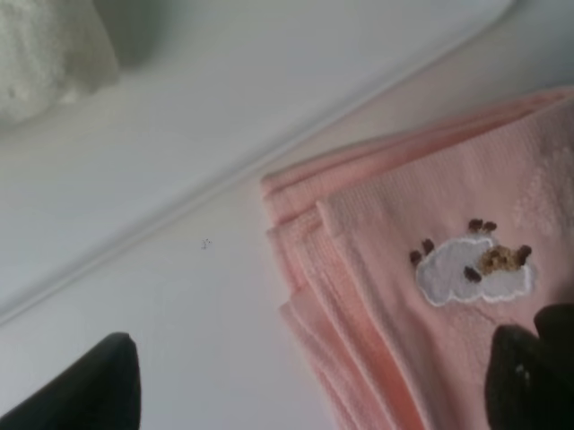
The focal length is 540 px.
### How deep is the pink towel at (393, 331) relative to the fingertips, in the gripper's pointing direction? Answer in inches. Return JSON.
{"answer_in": 3.4}

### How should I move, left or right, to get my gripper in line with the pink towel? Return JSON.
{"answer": "right"}

